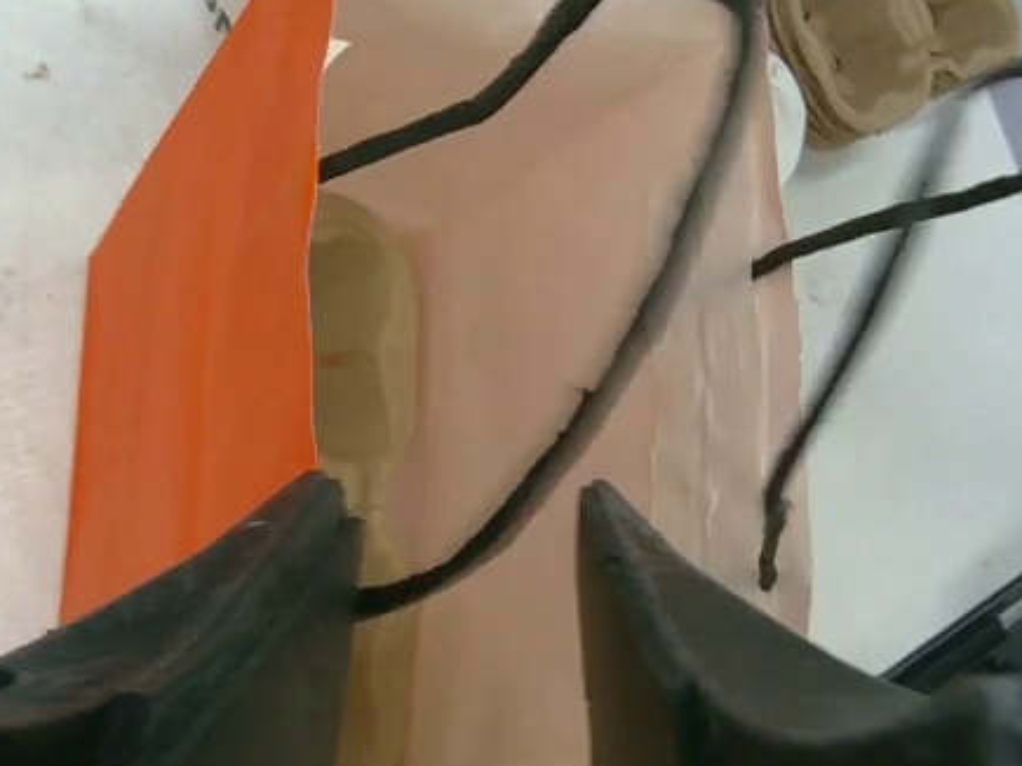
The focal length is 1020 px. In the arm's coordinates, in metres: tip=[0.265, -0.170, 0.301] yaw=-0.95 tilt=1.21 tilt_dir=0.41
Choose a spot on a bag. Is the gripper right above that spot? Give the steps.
Bag: pixel (355, 327)
Going straight down, the gripper lands at: (114, 594)
Gap right in the picture ≈ 0.069 m
Gap up in the picture ≈ 0.102 m
Picture right, in the arm's axes = (cos(yaw), sin(yaw)) = (cos(-0.95), sin(-0.95)) = (0.582, -0.813)
Picture up, in the arm's axes = (-sin(yaw), cos(yaw)) = (0.813, 0.582)
Move = gap right × picture right + gap up × picture up = 0.069 × (0.582, -0.813) + 0.102 × (0.813, 0.582) = (0.123, 0.003) m
Goal = tip + move = (0.265, -0.170) + (0.123, 0.003) = (0.388, -0.167) m
Distance to move = √(0.123² + 0.003²) = 0.123 m
Lined up (within 0.02 m)? 0.123 ≥ 0.02, so no
